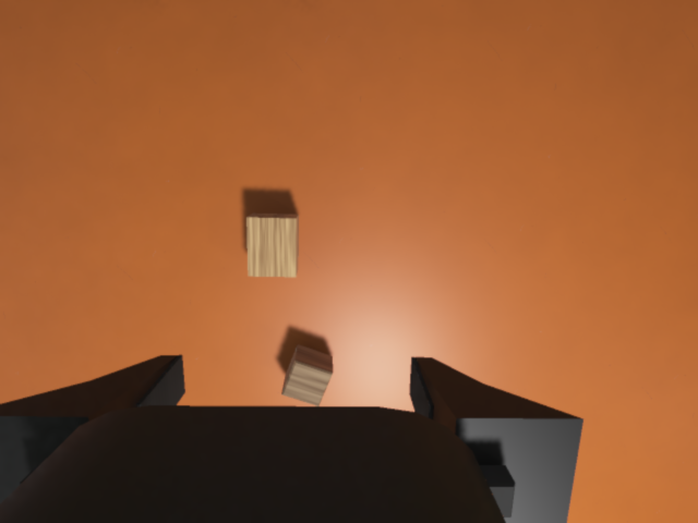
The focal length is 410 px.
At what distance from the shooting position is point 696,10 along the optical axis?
32.3 centimetres

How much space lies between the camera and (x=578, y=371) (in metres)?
0.391

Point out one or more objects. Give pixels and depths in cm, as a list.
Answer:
- cube (308, 375): 34.1 cm
- block (273, 244): 32.0 cm

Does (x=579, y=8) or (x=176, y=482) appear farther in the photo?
(x=579, y=8)

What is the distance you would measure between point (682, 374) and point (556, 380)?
12.5 centimetres

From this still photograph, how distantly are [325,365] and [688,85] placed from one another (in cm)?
38.0

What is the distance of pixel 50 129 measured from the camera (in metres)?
0.319

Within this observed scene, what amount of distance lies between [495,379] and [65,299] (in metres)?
0.392

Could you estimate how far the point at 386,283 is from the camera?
0.362 meters

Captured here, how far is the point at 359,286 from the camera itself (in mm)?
361

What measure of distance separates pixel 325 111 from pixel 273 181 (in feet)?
0.230

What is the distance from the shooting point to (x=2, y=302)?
0.348 meters

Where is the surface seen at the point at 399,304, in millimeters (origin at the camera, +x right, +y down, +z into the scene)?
(45, 39, 367)

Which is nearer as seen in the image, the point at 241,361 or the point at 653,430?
the point at 241,361

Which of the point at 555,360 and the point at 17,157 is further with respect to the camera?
the point at 555,360

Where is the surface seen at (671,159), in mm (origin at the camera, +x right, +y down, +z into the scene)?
(275, -87, 349)

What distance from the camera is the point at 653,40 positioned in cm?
32.7

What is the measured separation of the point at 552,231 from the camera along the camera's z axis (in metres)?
0.358
